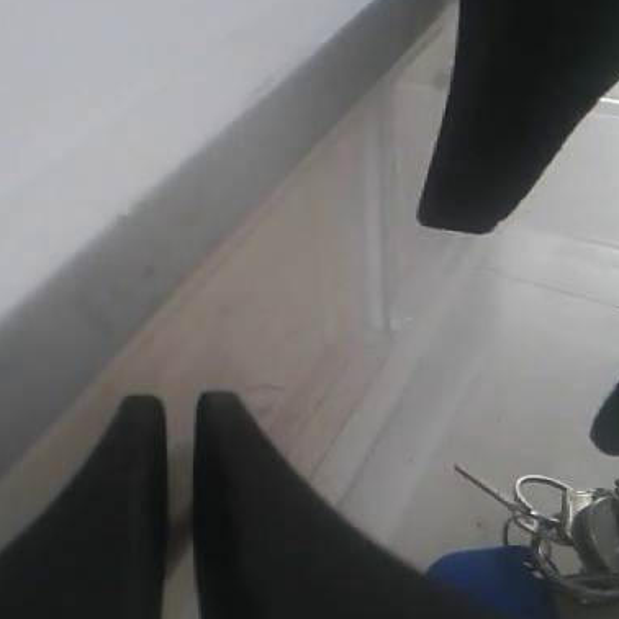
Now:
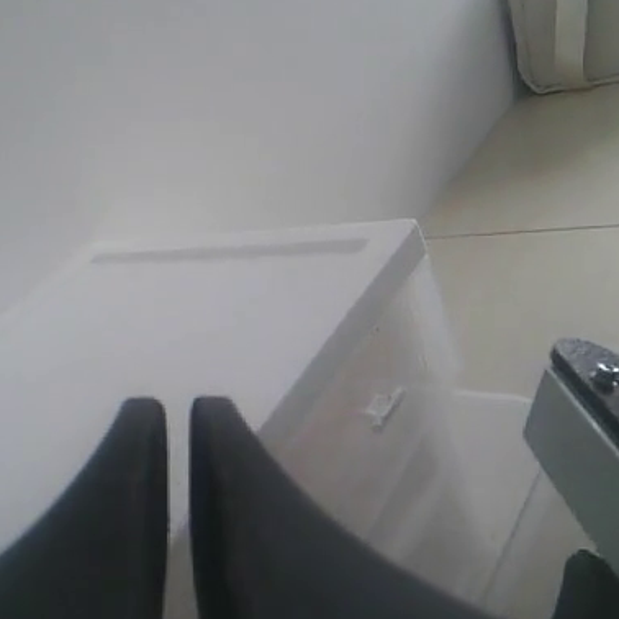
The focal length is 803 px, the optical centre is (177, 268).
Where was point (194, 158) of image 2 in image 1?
out of view
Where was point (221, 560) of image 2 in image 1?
on the gripper
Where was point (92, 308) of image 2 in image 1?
out of view
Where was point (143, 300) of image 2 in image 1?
out of view
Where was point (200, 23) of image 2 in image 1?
out of view
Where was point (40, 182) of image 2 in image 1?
out of view
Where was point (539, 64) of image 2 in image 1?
out of view
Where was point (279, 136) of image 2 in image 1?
out of view
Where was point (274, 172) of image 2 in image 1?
out of view
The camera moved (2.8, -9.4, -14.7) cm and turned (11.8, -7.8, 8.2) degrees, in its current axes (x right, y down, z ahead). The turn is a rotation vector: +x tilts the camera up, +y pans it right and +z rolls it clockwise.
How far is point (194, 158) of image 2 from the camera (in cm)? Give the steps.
Same point in image 1: out of view, so can't triangulate
Estimated depth: about 65.9 cm
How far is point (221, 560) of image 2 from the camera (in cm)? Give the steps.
Same point in image 1: it moves with the camera, so can't triangulate
Estimated depth: about 7.2 cm
